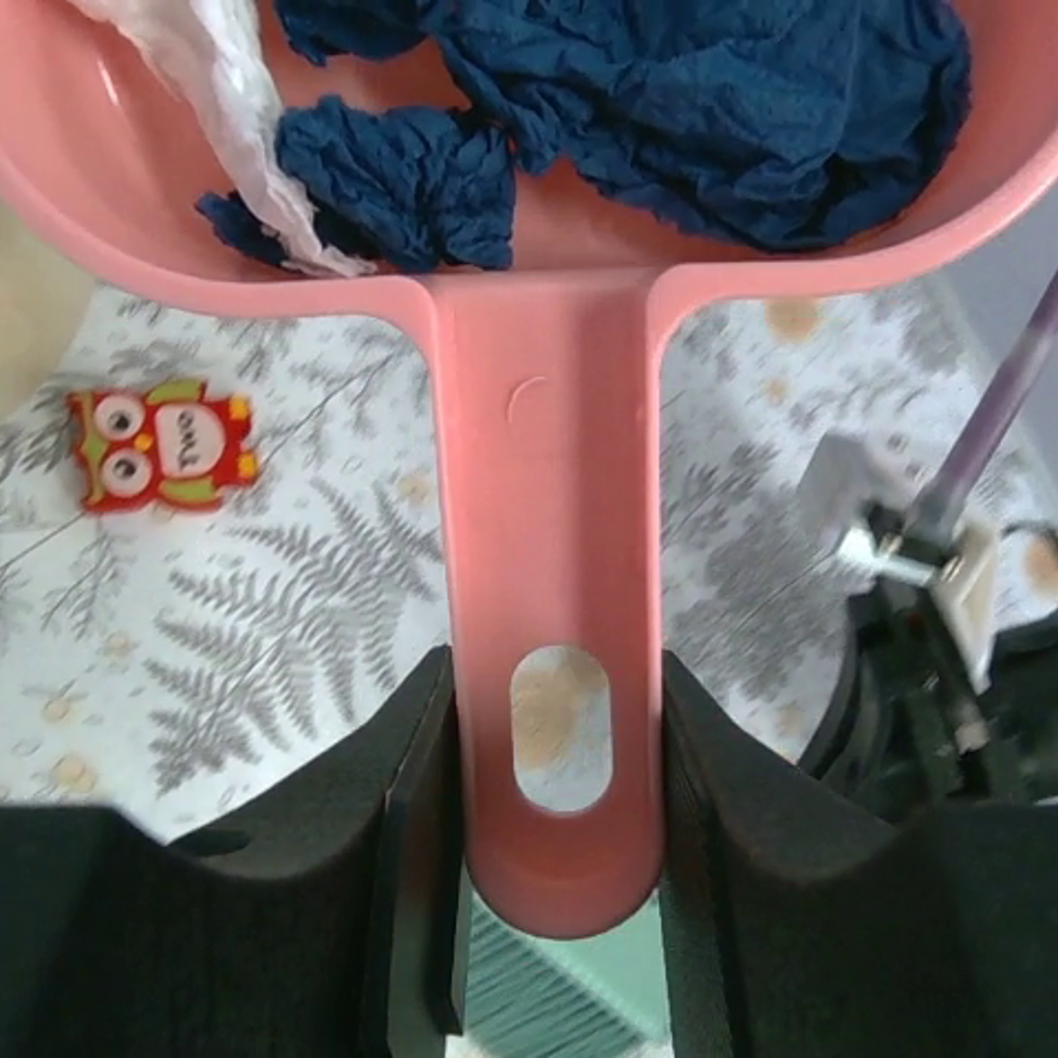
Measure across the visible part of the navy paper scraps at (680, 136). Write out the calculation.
Physical size ≈ 8.7 cm
Opposite edges: (278, 136), (955, 136)
Apparent size = 955 − 278 = 677 px
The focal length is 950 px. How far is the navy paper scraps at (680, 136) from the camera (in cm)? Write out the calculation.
Depth = focal length × physical size / apparent size = 950 × 8.7 / 677 = 12.2 cm
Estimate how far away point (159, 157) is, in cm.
12.7
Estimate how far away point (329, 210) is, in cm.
12.4
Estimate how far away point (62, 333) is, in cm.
35.7
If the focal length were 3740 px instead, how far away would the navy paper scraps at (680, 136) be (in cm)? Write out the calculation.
Depth = focal length × physical size / apparent size = 3740 × 8.7 / 677 = 48.1 cm
